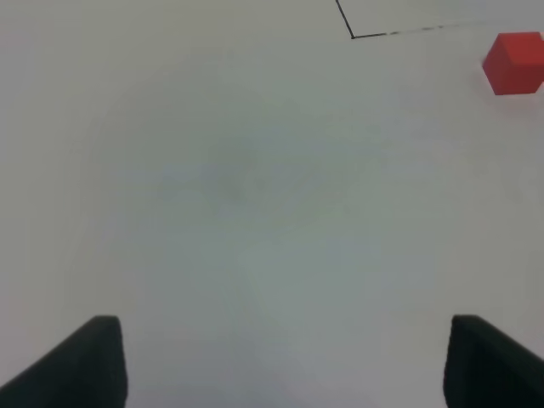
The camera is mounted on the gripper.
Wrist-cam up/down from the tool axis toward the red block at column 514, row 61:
up
